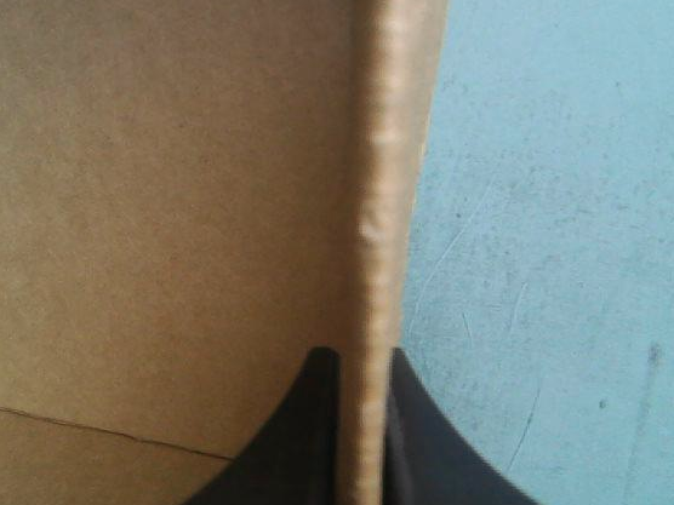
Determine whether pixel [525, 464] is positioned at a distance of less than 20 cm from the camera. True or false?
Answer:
False
